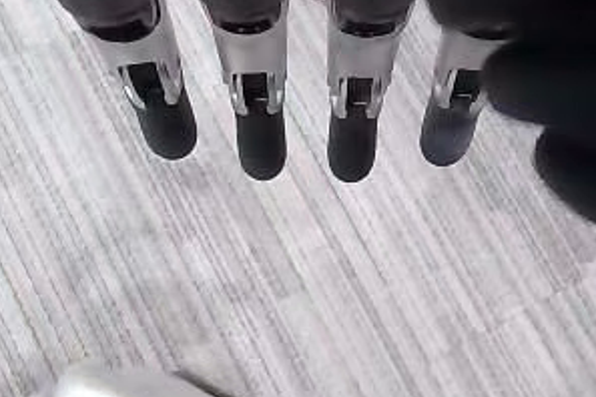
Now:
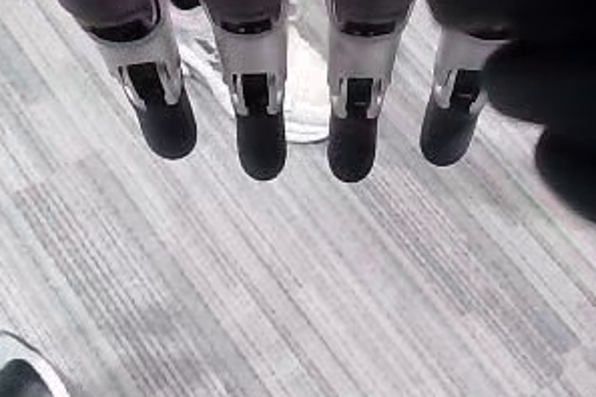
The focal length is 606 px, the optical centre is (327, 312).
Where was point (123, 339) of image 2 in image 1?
[160, 188]
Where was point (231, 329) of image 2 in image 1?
[262, 193]
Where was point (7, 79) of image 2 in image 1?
out of view
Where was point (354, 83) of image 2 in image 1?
on the gripper
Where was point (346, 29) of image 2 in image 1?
on the gripper
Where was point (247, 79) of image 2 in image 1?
on the gripper
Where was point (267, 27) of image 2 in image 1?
on the gripper
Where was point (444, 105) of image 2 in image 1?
on the gripper
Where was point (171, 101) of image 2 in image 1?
on the gripper
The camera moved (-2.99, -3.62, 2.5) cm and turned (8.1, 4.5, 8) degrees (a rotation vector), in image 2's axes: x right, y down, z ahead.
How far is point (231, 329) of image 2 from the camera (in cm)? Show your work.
Same point in image 1: (262, 193)
Lens distortion: small
With the camera's turn undone = (262, 193) rotated by (-8.1, -4.5, -8) degrees = (205, 292)
Disparity in y = 292 - 329 = -37 px
Pixels from centre = 292 - 312 = -20 px
Depth = (focal length * move down - pixels from centre * move ahead) / disparity = (606 * (-3.62) - (-20) * 2.5) / (-37) = (-2193.72 - (-50)) / (-37) = -2143.72 / (-37) = 57.9 cm
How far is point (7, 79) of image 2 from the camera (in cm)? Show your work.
Same point in image 1: out of view, so can't triangulate
Estimated depth ≈ 62.2 cm
